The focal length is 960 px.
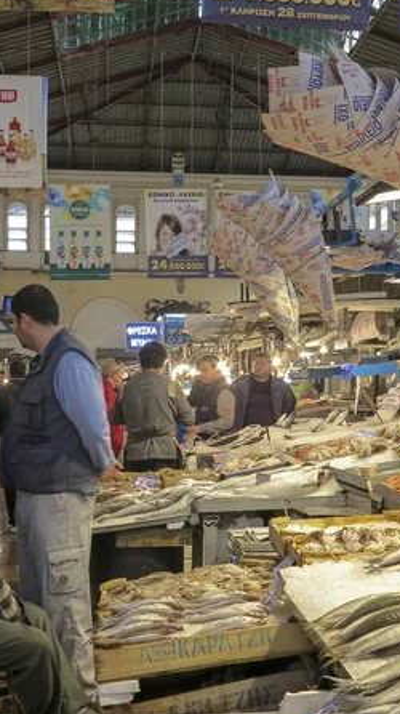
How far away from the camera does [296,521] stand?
5352mm

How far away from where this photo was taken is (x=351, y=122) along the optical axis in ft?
19.8

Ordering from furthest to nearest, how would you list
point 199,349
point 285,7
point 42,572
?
point 199,349 → point 285,7 → point 42,572

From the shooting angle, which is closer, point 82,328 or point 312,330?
point 312,330

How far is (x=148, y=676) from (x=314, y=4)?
6.27 m

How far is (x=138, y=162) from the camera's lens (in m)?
36.5

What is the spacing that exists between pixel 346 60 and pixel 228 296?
31.2 metres

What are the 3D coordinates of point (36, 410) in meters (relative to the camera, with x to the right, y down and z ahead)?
(-0.82, 0.27, 4.76)

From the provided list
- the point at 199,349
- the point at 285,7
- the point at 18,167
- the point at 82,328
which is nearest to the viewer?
the point at 285,7

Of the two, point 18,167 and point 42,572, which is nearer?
point 42,572

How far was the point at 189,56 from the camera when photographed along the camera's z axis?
31385mm

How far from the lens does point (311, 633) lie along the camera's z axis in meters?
3.28

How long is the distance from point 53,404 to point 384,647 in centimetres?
236

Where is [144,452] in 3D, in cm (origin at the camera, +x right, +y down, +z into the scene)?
(-49, 85, 856)

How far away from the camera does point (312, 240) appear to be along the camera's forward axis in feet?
31.2

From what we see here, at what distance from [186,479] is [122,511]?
3.55 feet

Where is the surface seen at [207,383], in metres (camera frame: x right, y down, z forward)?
(0.09, 0.33, 12.08)

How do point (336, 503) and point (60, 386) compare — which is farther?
point (336, 503)

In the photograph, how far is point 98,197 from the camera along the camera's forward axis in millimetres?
22414

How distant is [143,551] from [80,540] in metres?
2.07

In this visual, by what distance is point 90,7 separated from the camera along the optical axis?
26.8 ft

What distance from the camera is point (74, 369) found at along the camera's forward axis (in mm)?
4706

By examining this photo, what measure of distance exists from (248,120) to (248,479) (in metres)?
28.3
